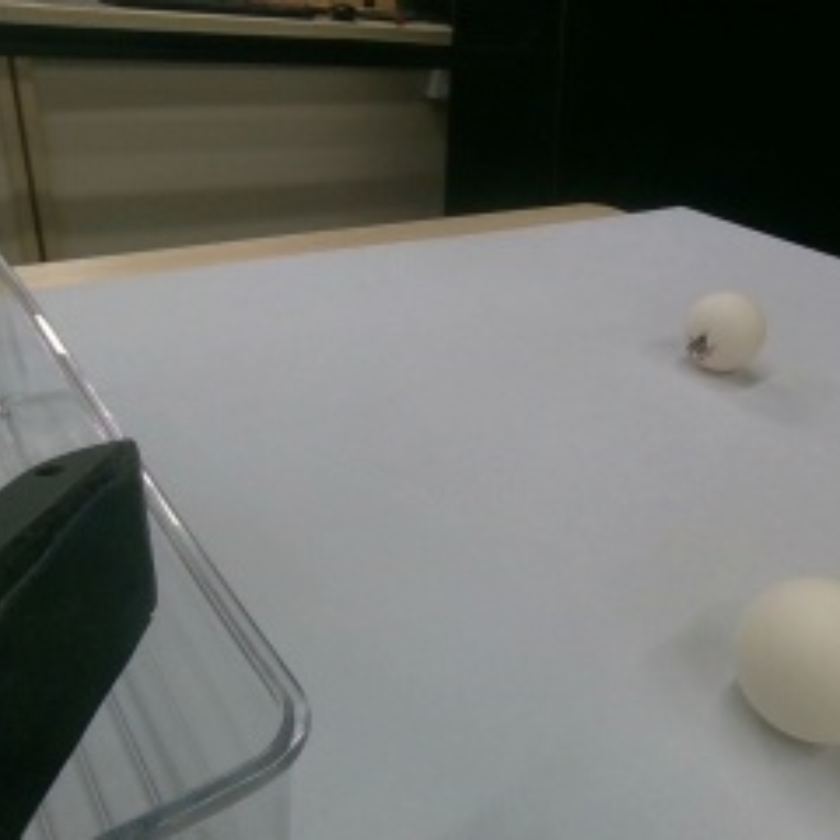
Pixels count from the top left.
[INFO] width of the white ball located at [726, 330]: 3.6 cm
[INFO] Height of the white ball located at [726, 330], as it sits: 3.7 cm
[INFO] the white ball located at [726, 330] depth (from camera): 36.6 cm
